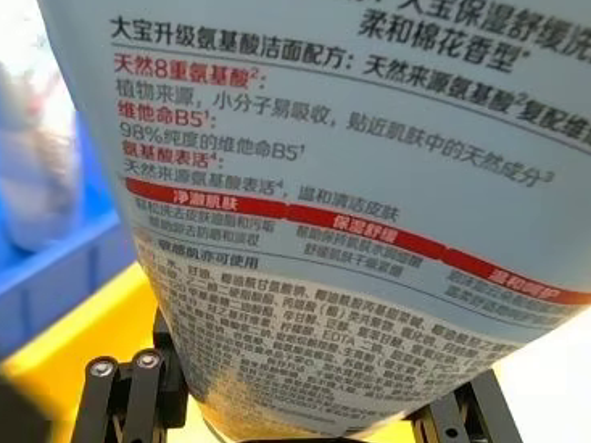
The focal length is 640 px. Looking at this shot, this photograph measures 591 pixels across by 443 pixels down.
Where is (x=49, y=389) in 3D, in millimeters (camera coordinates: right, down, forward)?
(-119, 81, 298)

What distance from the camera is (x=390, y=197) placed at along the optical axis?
0.075 metres

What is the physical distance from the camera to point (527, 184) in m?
0.070

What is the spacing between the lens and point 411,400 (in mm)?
118

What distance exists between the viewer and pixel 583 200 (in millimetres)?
70

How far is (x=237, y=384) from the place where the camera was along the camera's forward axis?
0.124 metres

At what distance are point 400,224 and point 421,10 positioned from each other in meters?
0.029

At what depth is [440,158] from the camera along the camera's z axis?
6.9 centimetres

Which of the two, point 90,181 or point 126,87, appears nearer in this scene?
point 126,87

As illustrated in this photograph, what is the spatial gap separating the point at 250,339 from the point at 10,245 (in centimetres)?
34.4

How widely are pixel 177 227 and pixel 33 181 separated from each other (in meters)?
0.296

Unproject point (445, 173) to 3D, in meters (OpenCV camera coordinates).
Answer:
(0.016, -0.005, 0.071)

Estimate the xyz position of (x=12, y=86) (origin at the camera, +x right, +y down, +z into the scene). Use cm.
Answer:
(-13.4, -6.4, 29.0)

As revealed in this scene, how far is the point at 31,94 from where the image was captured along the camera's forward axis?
30.1cm

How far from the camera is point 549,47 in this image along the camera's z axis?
58mm

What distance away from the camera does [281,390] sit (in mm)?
120

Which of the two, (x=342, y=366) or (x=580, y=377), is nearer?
(x=342, y=366)

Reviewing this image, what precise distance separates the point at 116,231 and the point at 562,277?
303mm

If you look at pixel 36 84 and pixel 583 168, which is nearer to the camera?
pixel 583 168

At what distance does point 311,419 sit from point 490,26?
92mm

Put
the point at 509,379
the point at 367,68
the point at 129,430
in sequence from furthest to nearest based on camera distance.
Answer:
the point at 509,379
the point at 129,430
the point at 367,68

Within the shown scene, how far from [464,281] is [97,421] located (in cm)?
9.2

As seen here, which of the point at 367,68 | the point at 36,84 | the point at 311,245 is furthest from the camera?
the point at 36,84
